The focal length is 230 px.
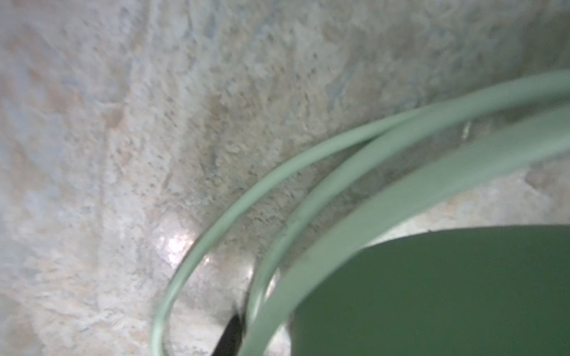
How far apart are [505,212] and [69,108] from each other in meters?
0.138

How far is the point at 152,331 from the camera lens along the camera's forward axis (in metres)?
0.088

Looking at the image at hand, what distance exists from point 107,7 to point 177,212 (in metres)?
0.052

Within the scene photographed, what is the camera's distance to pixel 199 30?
5.9 cm

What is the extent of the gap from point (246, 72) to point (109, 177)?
5.0 centimetres

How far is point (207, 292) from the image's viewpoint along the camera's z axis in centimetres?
8.4

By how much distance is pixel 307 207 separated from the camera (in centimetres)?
7.5

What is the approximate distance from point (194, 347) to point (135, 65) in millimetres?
100

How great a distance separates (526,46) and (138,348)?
16.0 centimetres

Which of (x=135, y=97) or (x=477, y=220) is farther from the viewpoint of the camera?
(x=477, y=220)

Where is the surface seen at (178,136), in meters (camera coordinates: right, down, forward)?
(-0.031, -0.011, 0.066)

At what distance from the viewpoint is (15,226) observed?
69mm

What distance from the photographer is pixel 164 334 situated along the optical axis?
0.089 m

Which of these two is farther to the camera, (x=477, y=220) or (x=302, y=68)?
(x=477, y=220)

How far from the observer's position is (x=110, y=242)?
2.91 inches

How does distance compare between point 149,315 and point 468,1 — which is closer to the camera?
point 468,1

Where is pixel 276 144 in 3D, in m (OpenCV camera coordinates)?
(-0.003, -0.009, 0.069)

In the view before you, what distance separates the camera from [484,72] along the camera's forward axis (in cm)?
7.0

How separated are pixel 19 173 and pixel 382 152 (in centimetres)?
10.7

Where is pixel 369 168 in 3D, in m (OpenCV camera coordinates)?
(0.025, -0.002, 0.072)

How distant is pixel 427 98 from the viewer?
0.230 feet
